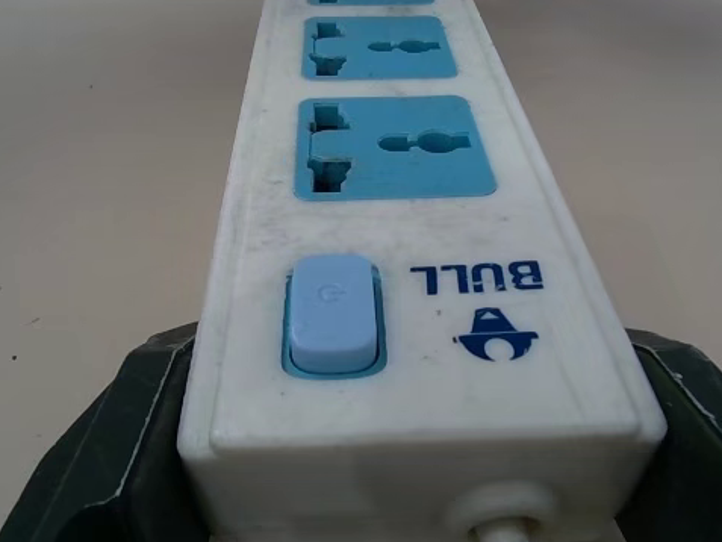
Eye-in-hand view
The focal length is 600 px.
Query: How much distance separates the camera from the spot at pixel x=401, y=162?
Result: Close to 3.9 in.
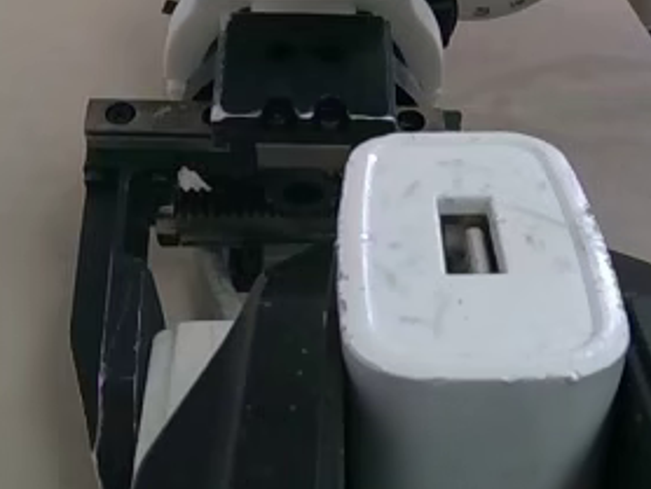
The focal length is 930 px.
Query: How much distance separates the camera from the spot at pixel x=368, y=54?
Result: Close to 7.4 in.
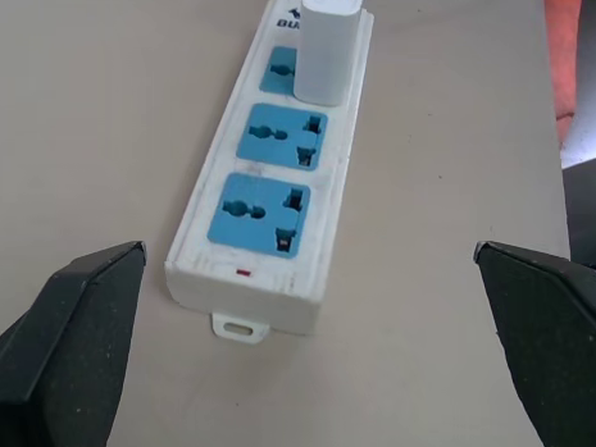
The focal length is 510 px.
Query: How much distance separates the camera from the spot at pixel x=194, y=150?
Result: Close to 9.5 in.
